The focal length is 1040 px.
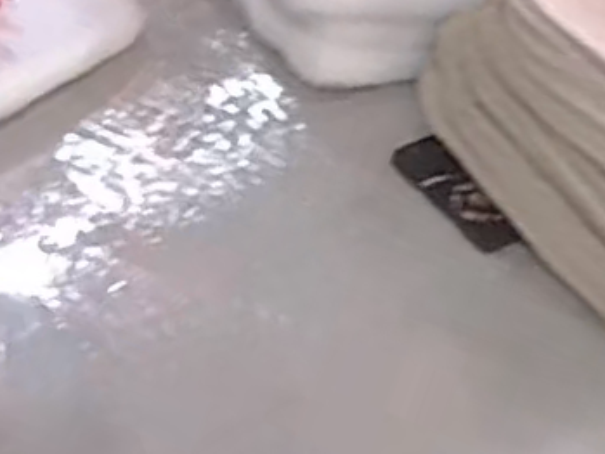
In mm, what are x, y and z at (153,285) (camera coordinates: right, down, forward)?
(-150, 59, 1042)

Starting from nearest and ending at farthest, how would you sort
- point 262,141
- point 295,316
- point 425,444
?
point 425,444 → point 295,316 → point 262,141

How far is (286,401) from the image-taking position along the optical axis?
0.943 meters

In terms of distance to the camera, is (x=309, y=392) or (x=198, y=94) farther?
(x=198, y=94)

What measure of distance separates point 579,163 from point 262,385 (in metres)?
0.350

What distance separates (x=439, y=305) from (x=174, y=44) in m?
0.501

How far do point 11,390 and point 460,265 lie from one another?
1.491ft

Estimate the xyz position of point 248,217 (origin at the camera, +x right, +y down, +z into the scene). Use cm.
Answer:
(-5.8, -1.0, 110.8)

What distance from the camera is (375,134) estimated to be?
1186 mm

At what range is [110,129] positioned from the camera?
47.21 inches

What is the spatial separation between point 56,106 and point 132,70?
0.112 m

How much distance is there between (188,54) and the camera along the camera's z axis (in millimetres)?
1288

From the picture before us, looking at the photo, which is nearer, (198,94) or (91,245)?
(91,245)

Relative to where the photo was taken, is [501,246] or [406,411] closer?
[406,411]

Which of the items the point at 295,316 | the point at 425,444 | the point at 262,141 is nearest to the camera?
the point at 425,444

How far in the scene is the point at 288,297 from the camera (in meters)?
1.033

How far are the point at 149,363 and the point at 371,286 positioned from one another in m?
0.234

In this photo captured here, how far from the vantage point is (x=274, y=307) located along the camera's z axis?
40.34 inches

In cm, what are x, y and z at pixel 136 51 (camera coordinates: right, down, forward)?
(-20.6, -21.8, 128.0)

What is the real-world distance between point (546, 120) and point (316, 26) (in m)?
0.296

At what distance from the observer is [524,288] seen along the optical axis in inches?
40.92

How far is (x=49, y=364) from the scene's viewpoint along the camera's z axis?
3.112 ft

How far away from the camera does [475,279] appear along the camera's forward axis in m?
1.049
